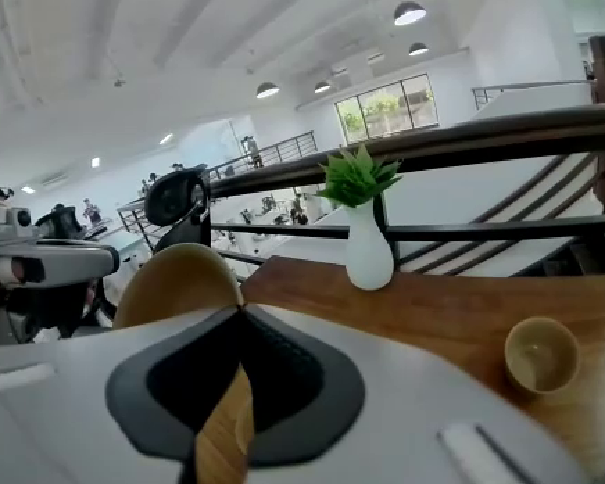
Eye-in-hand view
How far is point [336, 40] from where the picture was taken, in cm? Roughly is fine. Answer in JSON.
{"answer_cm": 425}
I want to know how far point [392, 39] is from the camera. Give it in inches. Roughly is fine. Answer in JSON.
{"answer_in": 170}
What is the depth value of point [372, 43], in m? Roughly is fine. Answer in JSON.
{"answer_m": 4.52}
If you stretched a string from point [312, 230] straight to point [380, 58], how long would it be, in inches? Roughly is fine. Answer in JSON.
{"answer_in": 278}
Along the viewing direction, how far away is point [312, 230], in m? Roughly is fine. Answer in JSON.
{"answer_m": 0.73}
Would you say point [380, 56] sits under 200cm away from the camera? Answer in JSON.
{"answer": false}
